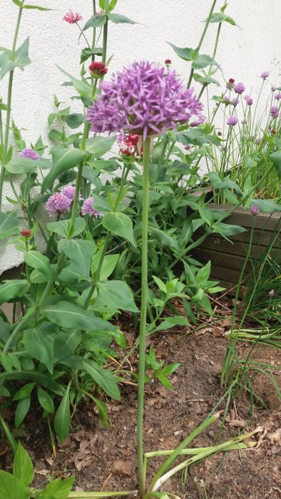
Which object, the green flower stem at (142, 314) or the allium flower globe at (142, 101), has more distance to the camera? Reply in plain English. -> The green flower stem is the more distant one.
Can you tell how far the green leaf at (75, 317) is from the camera (centimeters)? Reply in plain English. -> Roughly 67.0 centimeters from the viewpoint.
